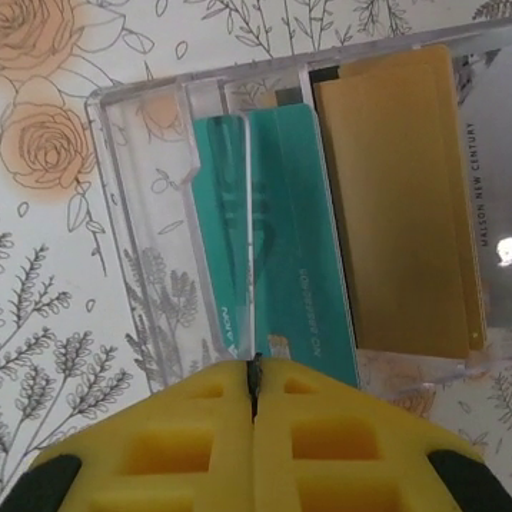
How far apart sideways are the gripper tips and the credit cards at pixel 398,200, and in what direction?
A) left by 0.04 meters
B) right by 0.04 meters
B
So how far away from us is the credit cards at pixel 398,200 in this picture?
A) 0.16 meters
B) 0.54 meters
C) 0.30 meters
D) 0.99 meters
A
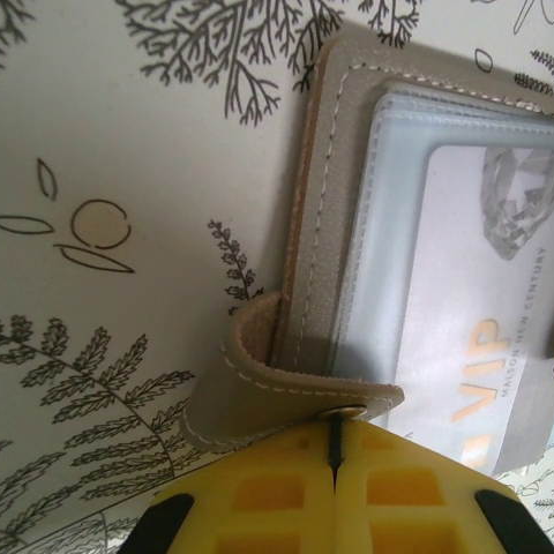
How far apart sideways are the gripper tips and the whitish card at pixel 506,289, and in what direction?
A) right by 0.04 meters
B) left by 0.04 meters
A
So how far away from us is the whitish card at pixel 506,289 in this picture?
A) 0.10 meters
B) 0.16 meters
A
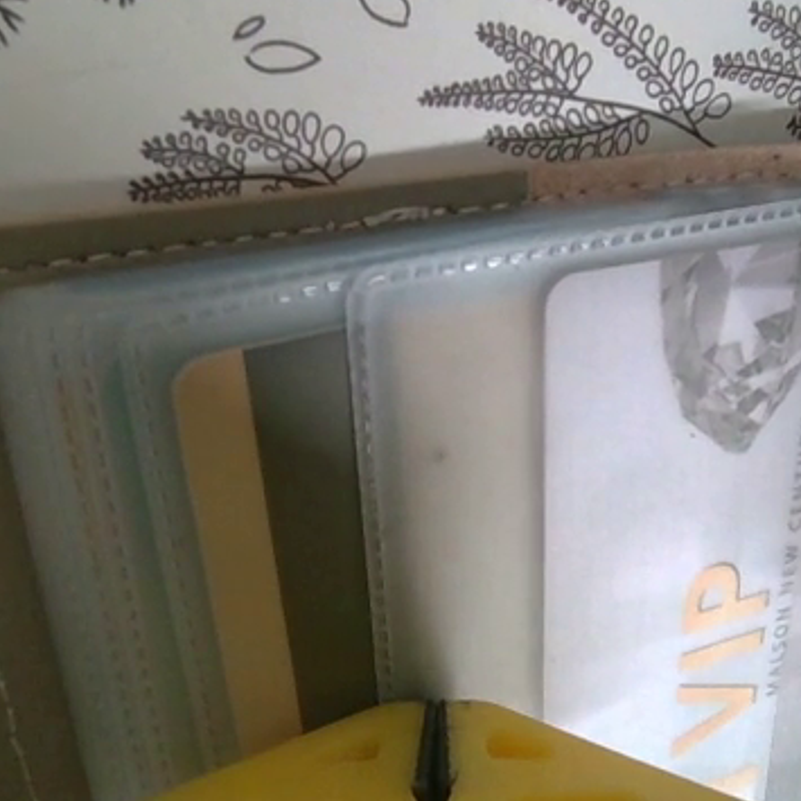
How far apart sideways are the gripper tips and the orange-tan card at pixel 222,531, and in what direction? A rough figure will do.
Left by 0.02 meters
So how far away from us is the orange-tan card at pixel 222,531 in this picture?
A) 0.16 meters
B) 0.11 meters
C) 0.08 meters
C
